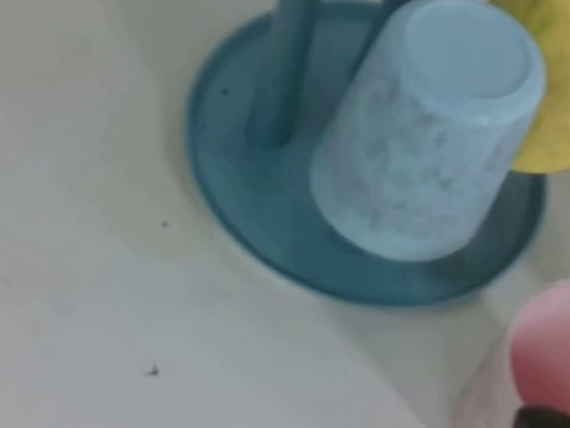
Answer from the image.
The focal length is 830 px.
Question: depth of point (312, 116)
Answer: 45.6 cm

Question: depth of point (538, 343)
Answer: 35.9 cm

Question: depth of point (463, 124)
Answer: 29.0 cm

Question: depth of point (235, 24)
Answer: 48.0 cm

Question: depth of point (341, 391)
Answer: 38.2 cm

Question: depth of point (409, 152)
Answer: 30.5 cm

